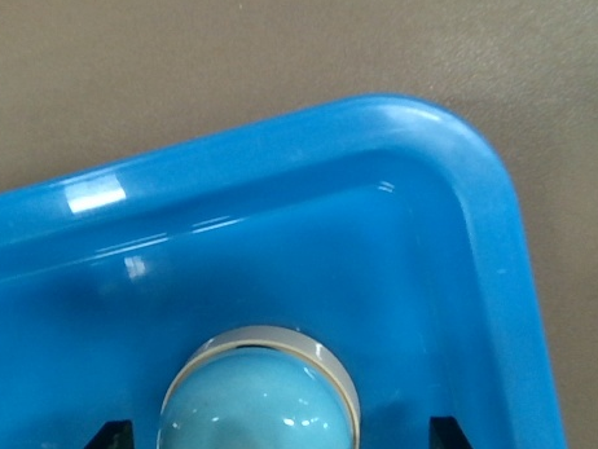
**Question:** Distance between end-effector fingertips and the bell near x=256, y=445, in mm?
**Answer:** 32 millimeters.

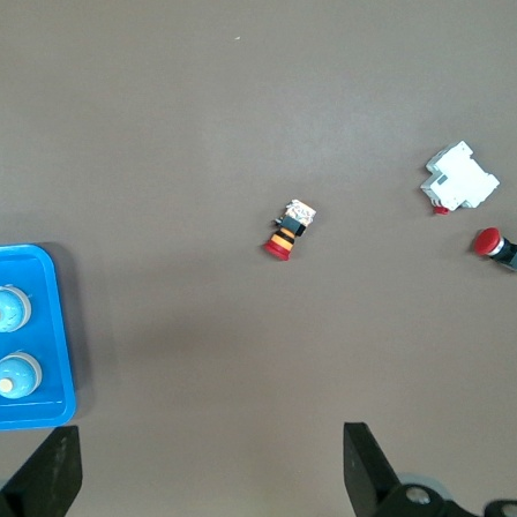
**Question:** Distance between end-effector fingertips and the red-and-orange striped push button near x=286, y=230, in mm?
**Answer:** 439 millimeters.

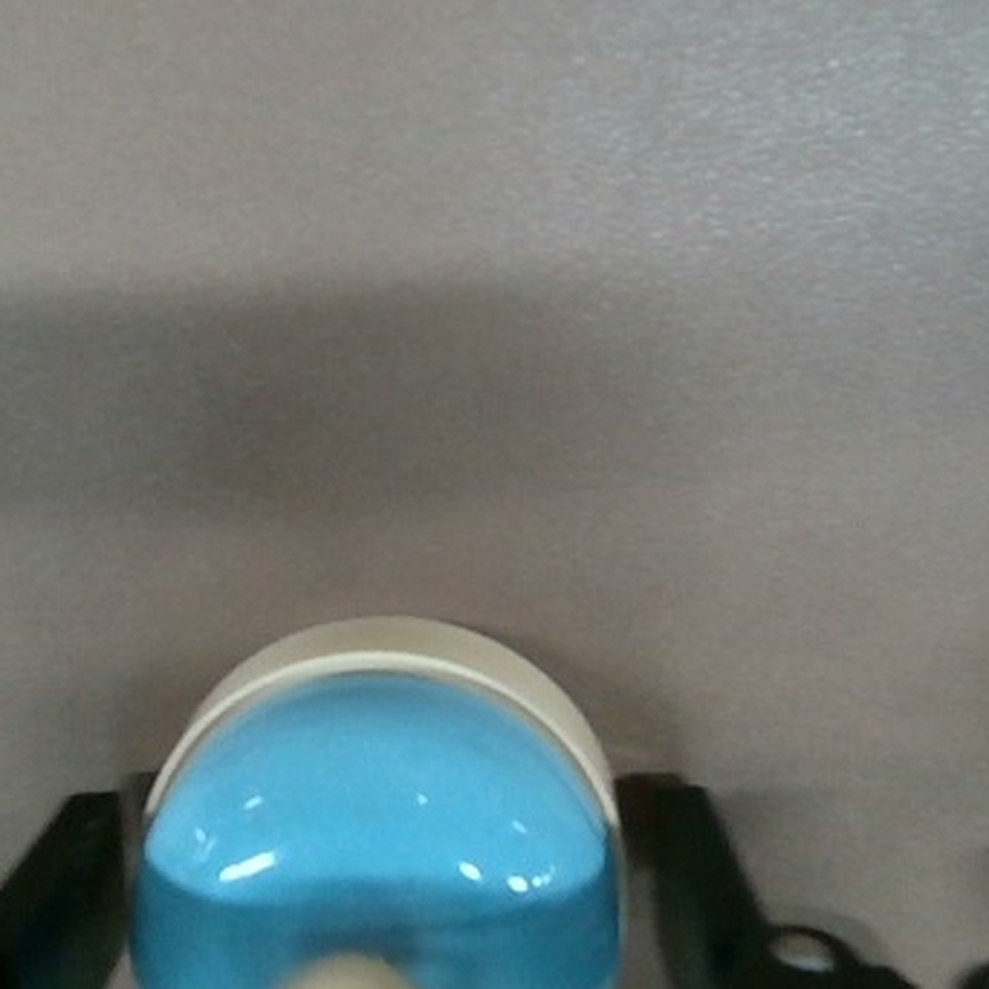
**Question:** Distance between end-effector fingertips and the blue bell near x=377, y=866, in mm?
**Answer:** 49 millimeters.

